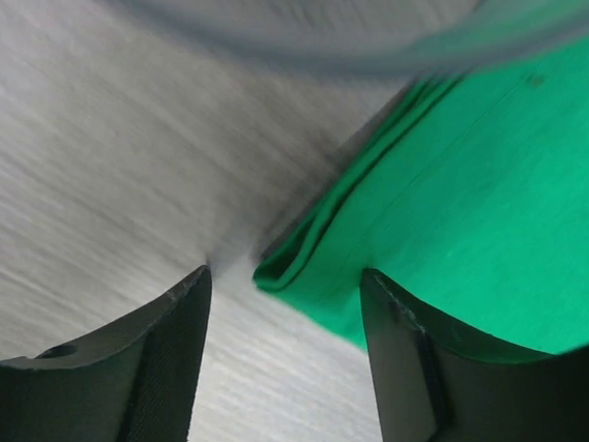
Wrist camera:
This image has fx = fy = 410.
Distance, point 359,418 to point 479,261 in centimetres? Number only.
10.1
between point 435,21 and point 114,221 which is further from camera
point 114,221
Checking: how far is point 296,262 from my camera right now in centimetres? Number only.
14.5
Looking at this photo, what's the depth of point 418,325 in centimetres? Number only.
9.1
What's farther from the viewpoint: point 359,418 or point 492,5?
point 359,418
How much distance separates the camera from point 479,261 in centimetres? Number only.
15.5
